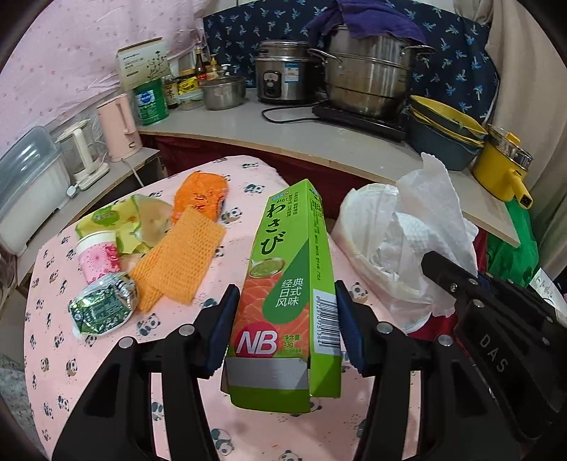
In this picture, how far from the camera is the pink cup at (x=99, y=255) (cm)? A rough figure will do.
about 24 cm
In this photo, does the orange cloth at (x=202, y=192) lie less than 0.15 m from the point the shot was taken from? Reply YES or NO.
NO
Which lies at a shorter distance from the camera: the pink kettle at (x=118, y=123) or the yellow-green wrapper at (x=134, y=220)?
the yellow-green wrapper
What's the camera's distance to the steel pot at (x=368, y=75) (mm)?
about 432 mm
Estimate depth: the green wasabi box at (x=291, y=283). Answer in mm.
about 108 mm
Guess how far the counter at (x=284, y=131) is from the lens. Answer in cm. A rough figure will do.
about 53 cm
